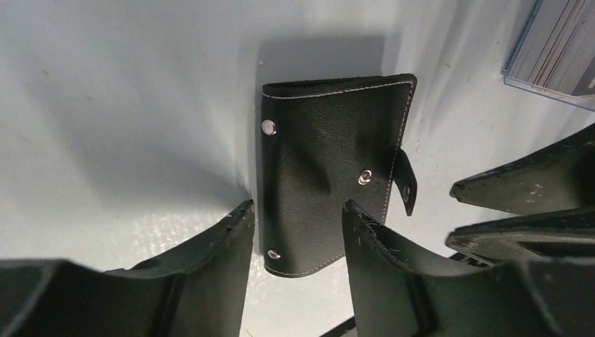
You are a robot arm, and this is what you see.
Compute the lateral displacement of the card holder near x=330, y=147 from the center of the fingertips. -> 0.6 in to the right
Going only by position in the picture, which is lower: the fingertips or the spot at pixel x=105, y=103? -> the fingertips
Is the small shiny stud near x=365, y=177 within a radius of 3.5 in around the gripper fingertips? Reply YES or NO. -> YES
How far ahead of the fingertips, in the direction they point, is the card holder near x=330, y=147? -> 0.6 in
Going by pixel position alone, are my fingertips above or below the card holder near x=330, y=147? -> below
